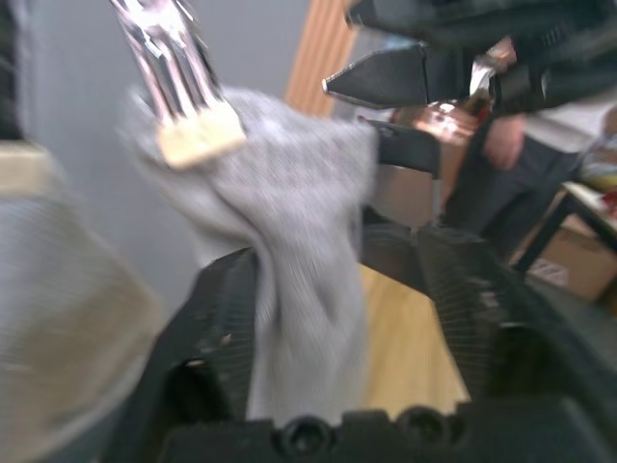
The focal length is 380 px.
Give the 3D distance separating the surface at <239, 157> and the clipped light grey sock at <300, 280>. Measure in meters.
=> Straight line: 0.035 m.
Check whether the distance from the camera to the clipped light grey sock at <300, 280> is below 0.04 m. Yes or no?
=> no
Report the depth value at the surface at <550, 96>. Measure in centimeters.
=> Roughly 13.3 cm from the viewpoint.
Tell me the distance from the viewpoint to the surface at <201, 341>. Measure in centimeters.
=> The depth is 6.6 cm.
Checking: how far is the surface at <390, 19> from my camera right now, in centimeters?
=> 11.2 cm, roughly.
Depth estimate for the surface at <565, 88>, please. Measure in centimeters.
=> That's 12.8 cm.
